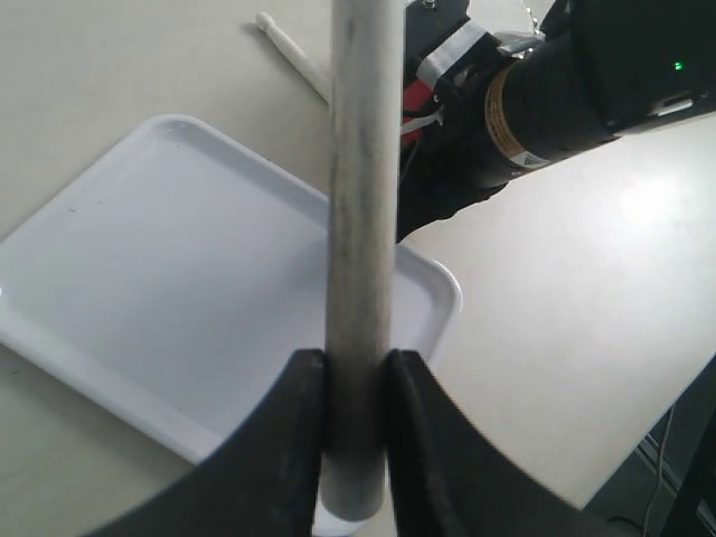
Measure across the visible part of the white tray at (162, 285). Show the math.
True span ≈ 19.5 cm
Edge pixels: (94, 399), (251, 152)
Apparent span = sqrt((251 - 94)^2 + (399 - 152)^2) = 293 px
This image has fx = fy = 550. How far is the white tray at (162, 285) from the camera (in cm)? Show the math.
Distance from the camera = focal length * true span / apparent span = 550 * 19.5 / 293 = 36.6 cm
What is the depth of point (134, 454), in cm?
29.5
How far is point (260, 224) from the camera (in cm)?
38.6
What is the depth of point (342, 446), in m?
0.108
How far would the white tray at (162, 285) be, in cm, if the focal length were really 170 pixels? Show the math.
Distance from the camera = focal length * true span / apparent span = 170 * 19.5 / 293 = 11.3 cm
